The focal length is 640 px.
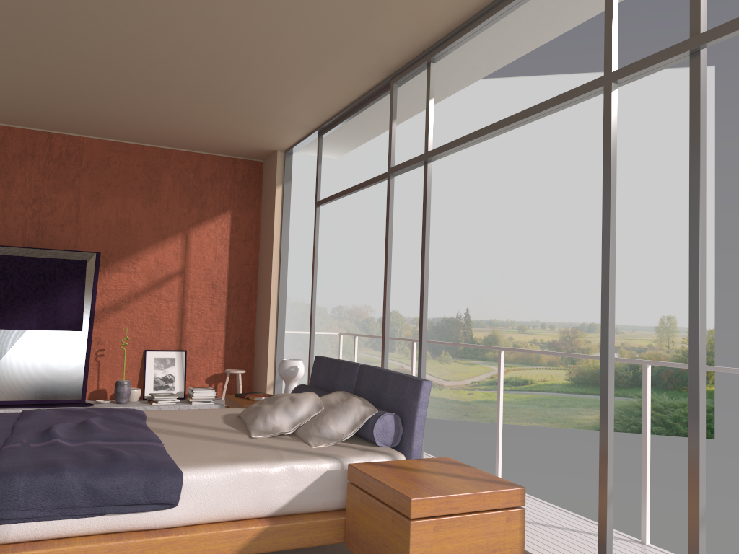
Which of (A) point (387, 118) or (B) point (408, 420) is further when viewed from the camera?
(A) point (387, 118)

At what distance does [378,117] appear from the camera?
19.9ft

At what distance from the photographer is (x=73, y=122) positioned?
6573 millimetres

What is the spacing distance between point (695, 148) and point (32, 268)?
239 inches

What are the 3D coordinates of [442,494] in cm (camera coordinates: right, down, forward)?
(29, 88, 258)

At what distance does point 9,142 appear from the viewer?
6.72 meters

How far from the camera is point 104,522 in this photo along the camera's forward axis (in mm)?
2690

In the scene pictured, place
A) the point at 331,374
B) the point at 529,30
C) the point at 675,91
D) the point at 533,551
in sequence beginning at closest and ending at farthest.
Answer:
the point at 533,551, the point at 529,30, the point at 331,374, the point at 675,91

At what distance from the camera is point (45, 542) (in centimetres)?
260

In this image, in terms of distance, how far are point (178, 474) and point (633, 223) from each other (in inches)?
870

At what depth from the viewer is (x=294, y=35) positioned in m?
4.34

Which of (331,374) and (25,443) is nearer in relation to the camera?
(25,443)

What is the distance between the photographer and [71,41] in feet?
15.0

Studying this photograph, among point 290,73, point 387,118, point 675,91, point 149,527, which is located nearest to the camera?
point 149,527

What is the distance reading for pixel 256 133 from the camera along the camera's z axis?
6728 mm

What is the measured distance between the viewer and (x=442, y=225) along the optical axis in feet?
78.6

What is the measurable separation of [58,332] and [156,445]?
3.80 metres

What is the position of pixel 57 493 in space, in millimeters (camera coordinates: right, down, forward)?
(-1262, 877, 2588)

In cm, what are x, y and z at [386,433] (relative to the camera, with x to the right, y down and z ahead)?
(9, 85, 347)

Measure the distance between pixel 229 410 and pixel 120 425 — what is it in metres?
1.03

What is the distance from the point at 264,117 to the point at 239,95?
23.5 inches

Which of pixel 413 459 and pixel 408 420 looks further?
pixel 408 420

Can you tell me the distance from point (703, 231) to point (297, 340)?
23.1m
